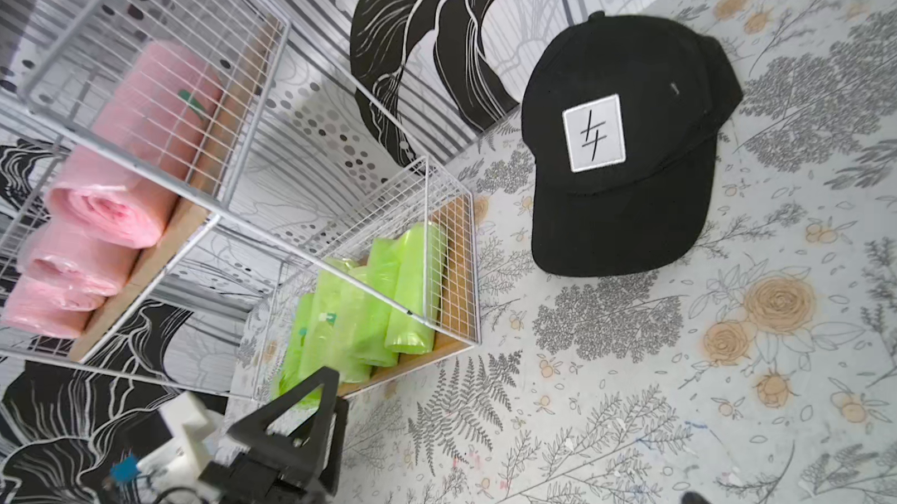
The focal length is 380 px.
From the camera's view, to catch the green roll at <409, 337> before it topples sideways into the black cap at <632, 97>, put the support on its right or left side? right
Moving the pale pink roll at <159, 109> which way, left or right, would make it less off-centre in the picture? right
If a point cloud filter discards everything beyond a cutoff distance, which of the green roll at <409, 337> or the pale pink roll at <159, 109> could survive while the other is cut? the pale pink roll
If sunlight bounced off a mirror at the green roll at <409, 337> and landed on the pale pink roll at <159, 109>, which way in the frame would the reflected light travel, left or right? left
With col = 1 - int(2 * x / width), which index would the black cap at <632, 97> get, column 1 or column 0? column 0
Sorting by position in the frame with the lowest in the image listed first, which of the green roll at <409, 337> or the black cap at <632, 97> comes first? the green roll
